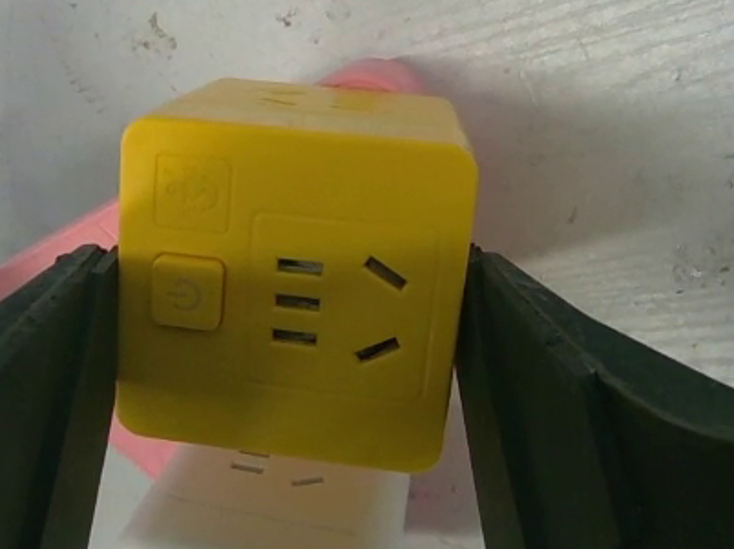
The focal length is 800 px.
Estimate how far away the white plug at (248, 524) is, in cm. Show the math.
Physical size ≈ 5.7 cm
Endpoints: (128, 524), (402, 524)
Apparent size = 402 - 128 = 274 px
Distance from the camera = focal length × physical size / apparent size = 800 × 5.7 / 274 = 16.6 cm
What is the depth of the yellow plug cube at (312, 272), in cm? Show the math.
Physical size ≈ 5.7 cm
Endpoints: (120, 251), (463, 289)
Apparent size = √((463 - 120)² + (289 - 251)²) = 345 px
Distance from the camera = focal length × physical size / apparent size = 800 × 5.7 / 345 = 13.2 cm
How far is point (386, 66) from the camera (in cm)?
21.3
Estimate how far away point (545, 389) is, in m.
0.093
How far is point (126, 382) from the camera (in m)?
0.137
